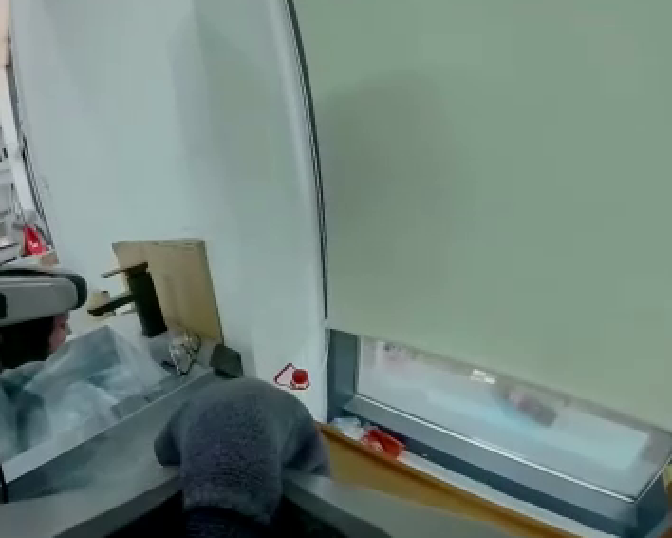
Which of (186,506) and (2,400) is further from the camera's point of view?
(2,400)

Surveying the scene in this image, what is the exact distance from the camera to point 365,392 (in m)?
0.90

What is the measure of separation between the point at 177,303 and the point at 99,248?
2.222 ft

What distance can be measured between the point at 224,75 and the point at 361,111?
0.792ft

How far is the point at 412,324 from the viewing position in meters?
0.56

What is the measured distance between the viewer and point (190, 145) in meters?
0.45

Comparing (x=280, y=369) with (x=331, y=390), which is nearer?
(x=280, y=369)

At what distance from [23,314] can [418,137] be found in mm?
556

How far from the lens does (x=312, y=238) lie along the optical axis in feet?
2.12

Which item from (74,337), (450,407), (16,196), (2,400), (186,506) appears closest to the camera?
(186,506)

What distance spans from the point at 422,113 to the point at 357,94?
122mm

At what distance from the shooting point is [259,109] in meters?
0.49

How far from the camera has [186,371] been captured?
0.41 m

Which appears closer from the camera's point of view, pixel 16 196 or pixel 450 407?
pixel 450 407

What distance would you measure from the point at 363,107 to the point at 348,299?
1.223 feet

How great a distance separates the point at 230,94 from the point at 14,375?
0.83 meters

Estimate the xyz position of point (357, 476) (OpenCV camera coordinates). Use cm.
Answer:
(5.5, 31.7, 39.1)

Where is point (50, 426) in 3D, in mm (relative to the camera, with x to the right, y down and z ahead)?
(-610, 335, 351)

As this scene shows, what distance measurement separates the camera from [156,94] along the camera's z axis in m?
0.46

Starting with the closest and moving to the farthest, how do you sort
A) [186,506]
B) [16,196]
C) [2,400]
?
[186,506]
[2,400]
[16,196]

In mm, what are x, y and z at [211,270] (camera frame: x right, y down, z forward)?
(-234, -2, 515)

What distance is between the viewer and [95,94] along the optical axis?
2.002 feet

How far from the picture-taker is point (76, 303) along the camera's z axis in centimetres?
14.2
